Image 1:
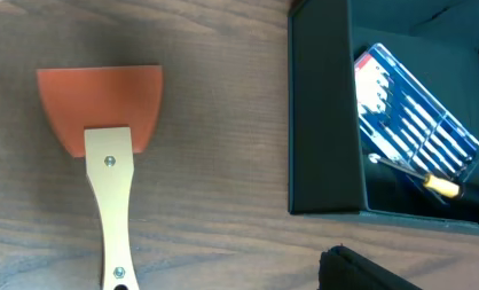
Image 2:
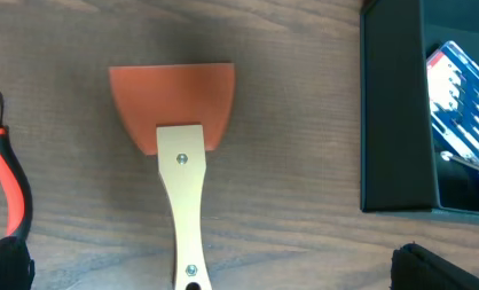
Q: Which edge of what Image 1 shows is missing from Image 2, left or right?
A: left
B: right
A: B
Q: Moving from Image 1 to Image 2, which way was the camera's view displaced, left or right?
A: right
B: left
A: B
